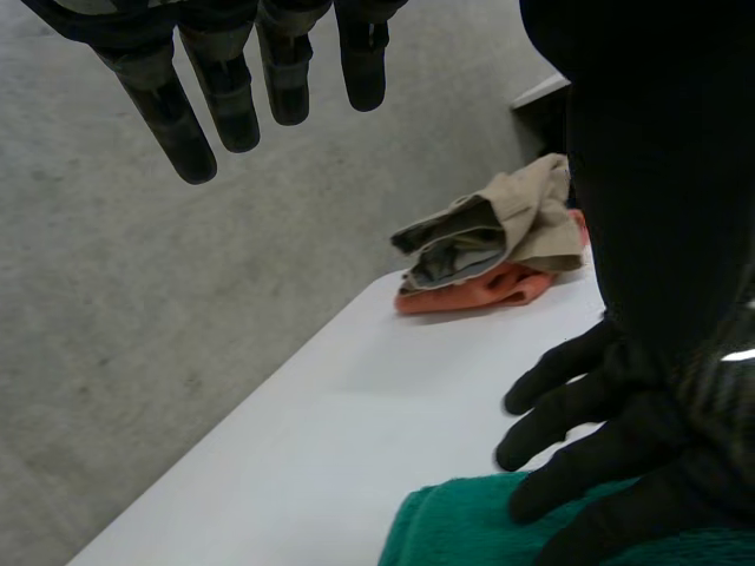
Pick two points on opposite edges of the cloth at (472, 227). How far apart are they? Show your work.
Physical size ≈ 21.0 cm
Edges: (392, 241), (566, 211)
Size in the image = √((566 - 392)² + (241 - 211)²) = 177 px
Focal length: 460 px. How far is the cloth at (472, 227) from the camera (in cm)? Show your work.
Distance = focal length × physical size / size in the image = 460 × 21.0 / 177 = 54.6 cm
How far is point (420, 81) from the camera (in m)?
1.215
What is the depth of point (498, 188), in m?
0.517
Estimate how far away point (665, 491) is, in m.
0.158
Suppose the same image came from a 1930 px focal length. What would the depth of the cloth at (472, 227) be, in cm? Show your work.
Distance = focal length × physical size / size in the image = 1930 × 21.0 / 177 = 229.0 cm
